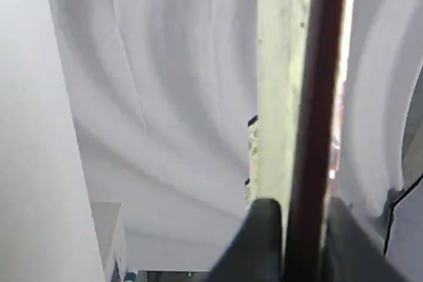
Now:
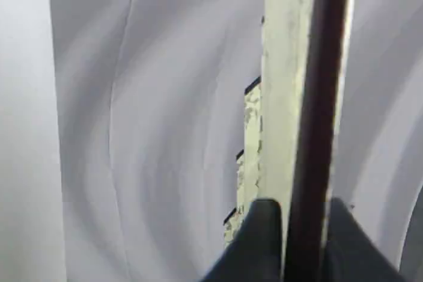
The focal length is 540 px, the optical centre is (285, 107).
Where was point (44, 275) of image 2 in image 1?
[48, 124]
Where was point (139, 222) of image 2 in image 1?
[150, 75]
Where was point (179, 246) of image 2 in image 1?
[191, 98]
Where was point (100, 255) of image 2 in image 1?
[114, 106]
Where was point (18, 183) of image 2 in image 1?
[1, 26]
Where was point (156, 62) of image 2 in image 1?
out of view
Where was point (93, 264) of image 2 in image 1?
[109, 115]
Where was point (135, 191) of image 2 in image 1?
[143, 44]
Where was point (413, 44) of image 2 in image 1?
out of view
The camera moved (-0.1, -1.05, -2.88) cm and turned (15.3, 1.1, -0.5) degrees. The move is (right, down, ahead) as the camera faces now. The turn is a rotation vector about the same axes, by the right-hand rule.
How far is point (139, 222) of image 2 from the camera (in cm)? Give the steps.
Match in image 1: (150, 75)
Lens distortion: small
Corrected for the turn = (150, 75) rotated by (-15.3, -1.1, 0.5) degrees = (136, 220)
Disparity in x = 136 - 139 = -3 px, too small to triangulate
Depth: about 139.2 cm
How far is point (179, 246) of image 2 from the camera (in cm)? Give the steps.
Match in image 1: (191, 98)
Lens distortion: small
Corrected for the turn = (191, 98) rotated by (-15.3, -1.1, 0.5) degrees = (176, 244)
Disparity in x = 176 - 179 = -3 px, too small to triangulate
Depth: about 145.5 cm
